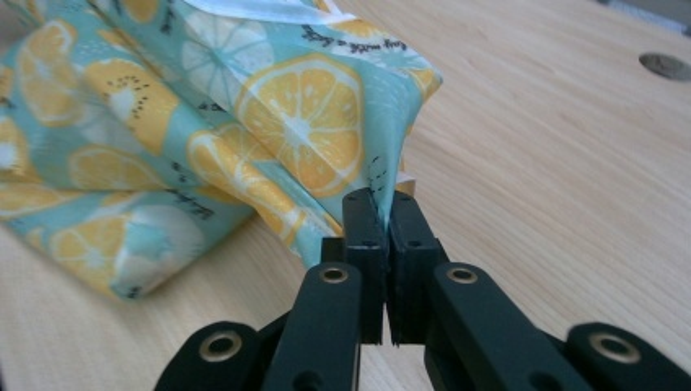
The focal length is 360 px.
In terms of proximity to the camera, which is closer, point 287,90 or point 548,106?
point 287,90

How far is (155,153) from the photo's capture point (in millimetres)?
170

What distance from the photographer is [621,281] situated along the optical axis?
185mm

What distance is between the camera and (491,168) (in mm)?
232

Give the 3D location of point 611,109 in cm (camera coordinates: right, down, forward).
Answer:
(21.4, -6.8, 28.2)

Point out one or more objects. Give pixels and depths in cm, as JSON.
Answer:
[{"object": "cloth", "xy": [269, 123], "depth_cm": 14.1}]

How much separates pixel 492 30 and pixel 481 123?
0.155 meters

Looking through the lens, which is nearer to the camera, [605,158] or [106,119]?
[106,119]

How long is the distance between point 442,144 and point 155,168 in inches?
6.98

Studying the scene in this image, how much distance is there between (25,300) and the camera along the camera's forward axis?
16.0 centimetres

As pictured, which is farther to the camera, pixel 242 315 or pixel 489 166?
pixel 489 166

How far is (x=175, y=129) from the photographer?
0.520 ft

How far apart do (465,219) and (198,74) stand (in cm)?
15.9

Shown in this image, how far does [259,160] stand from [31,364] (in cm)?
12.4

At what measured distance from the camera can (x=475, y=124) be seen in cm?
25.9

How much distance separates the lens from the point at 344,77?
0.144 m

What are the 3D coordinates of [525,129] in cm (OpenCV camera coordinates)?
(13.3, -4.8, 26.0)

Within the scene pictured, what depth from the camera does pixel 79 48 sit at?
0.172m
